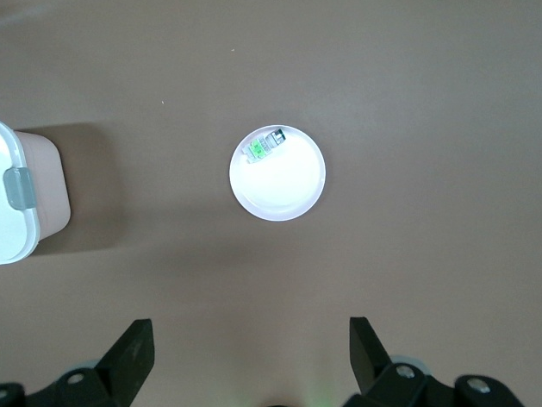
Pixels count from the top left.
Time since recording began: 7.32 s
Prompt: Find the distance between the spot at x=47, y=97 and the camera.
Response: The spot at x=47, y=97 sits about 65.2 centimeters away.

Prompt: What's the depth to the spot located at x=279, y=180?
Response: 66.1 centimeters.

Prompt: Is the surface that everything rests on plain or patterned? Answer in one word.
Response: Plain

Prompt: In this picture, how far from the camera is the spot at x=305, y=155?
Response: Approximately 65.1 centimeters.

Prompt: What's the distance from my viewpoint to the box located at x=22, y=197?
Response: That's 52.2 centimeters.

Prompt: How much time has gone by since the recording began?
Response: 7.32 s

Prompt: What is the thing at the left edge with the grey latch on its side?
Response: A white lidded container

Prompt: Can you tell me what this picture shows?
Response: A small clear and green item sits on a round white plate on a plain greyish-brown surface, with a lidded container at the left and black gripper fingers at the bottom.

